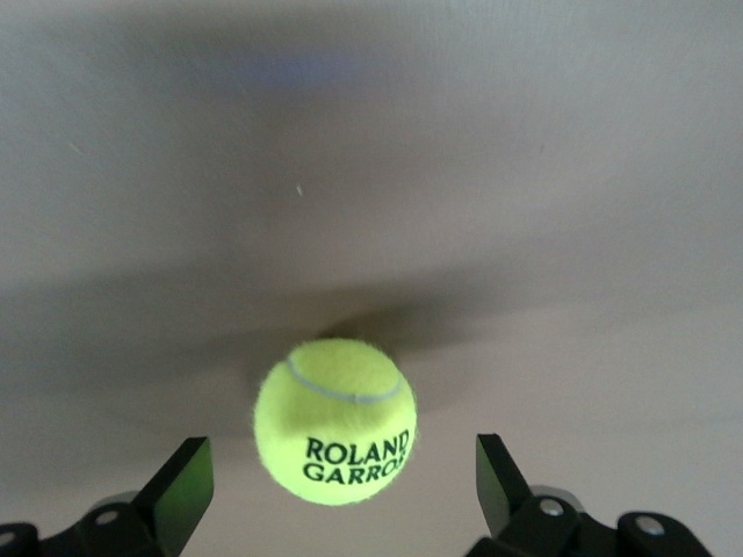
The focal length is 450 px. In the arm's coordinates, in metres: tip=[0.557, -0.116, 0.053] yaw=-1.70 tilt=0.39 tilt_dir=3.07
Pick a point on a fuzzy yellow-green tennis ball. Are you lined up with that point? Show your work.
Fuzzy yellow-green tennis ball: pixel (333, 420)
Spot straight below the gripper: (344, 443)
Offset right in the picture ≈ -0.004 m
Offset up in the picture ≈ 0.007 m
Picture right, in the arm's axes = (cos(yaw), sin(yaw)) = (cos(-1.70), sin(-1.70)) = (-0.129, -0.992)
Picture up, in the arm's axes = (-sin(yaw), cos(yaw)) = (0.992, -0.129)
Move = offset right · picture right + offset up · picture up = -0.004 · (-0.129, -0.992) + 0.007 · (0.992, -0.129) = (0.007, 0.003) m
Goal = tip + move = (0.557, -0.116) + (0.007, 0.003) = (0.564, -0.113) m
Distance to move = √(0.007² + 0.003²) = 0.008 m
Lined up (within 0.02 m)? 0.008 < 0.02, so yes
